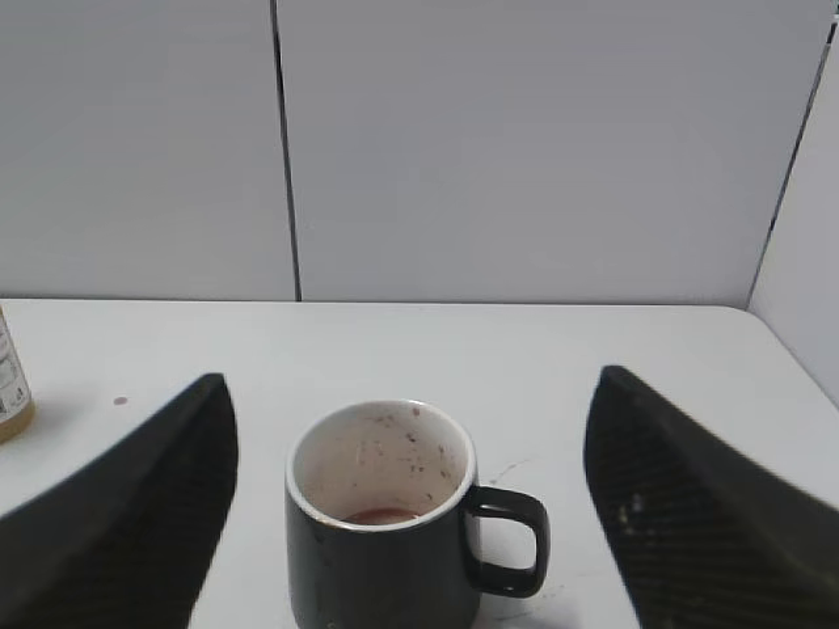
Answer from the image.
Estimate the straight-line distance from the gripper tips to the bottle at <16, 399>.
~38.6 cm

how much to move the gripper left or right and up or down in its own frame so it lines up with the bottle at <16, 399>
24.7 cm to the left; 15.8 cm down

